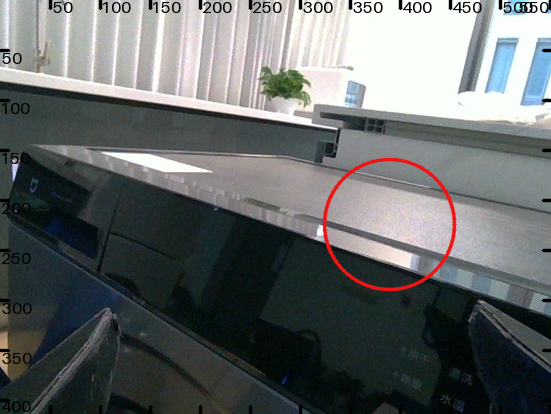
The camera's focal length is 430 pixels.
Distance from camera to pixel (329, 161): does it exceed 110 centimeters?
no
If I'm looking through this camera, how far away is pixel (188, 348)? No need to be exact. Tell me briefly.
In camera coordinates, pixel (188, 348) has a depth of 33 centimeters.
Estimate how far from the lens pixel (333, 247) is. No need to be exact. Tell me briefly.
The distance from the camera to pixel (333, 247) is 26 centimeters.
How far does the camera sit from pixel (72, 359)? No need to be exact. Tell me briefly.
In this image, the depth of pixel (72, 359) is roughly 8 centimeters.
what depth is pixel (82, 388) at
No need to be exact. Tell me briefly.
In camera coordinates, pixel (82, 388) has a depth of 8 centimeters.
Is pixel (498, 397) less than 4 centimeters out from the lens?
no
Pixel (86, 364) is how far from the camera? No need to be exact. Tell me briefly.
Relative to the camera, pixel (86, 364) sits at a depth of 8 centimeters.
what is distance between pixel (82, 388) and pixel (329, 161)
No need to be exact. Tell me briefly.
Pixel (82, 388) and pixel (329, 161) sit about 80 centimeters from each other.
